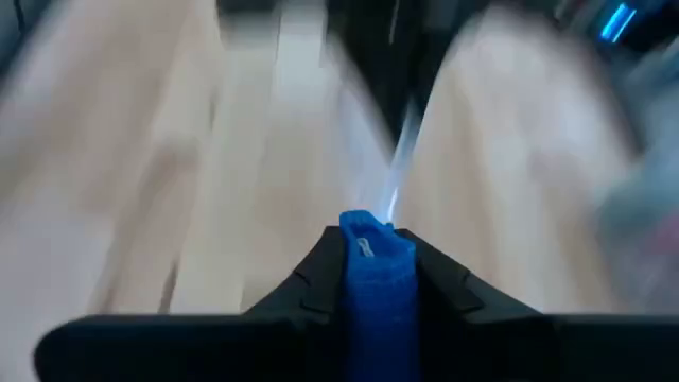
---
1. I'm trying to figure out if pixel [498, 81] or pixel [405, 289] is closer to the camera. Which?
pixel [405, 289]
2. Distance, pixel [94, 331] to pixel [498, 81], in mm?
522 mm
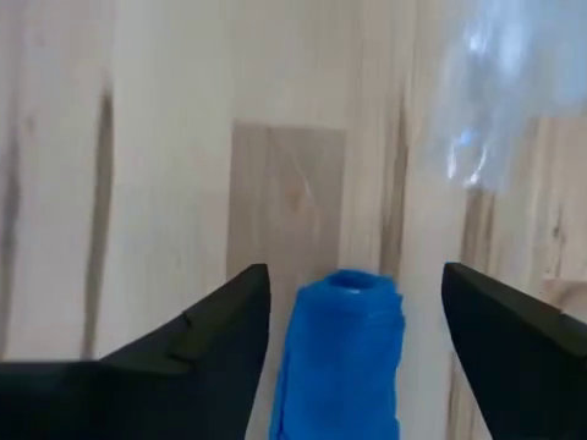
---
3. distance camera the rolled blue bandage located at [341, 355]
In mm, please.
134 mm
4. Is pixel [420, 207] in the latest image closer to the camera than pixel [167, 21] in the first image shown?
yes
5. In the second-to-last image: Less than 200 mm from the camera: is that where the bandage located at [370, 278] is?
yes
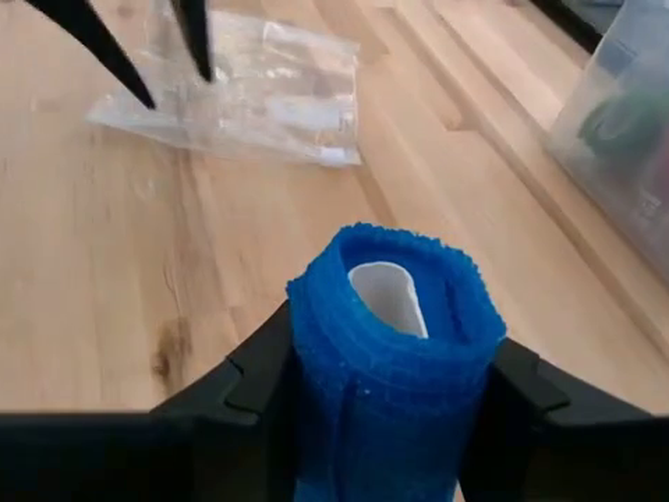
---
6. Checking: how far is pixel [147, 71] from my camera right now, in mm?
309 mm
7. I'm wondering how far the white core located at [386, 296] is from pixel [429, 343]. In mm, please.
22 mm
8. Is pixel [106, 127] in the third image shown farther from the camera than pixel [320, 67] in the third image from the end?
no
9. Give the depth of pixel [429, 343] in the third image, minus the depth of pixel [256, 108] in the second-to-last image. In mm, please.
-83 mm
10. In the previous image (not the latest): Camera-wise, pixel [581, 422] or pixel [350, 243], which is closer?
pixel [581, 422]
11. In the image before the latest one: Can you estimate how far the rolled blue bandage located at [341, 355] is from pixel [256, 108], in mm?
96 mm
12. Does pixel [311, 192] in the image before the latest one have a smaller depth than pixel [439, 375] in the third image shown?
no
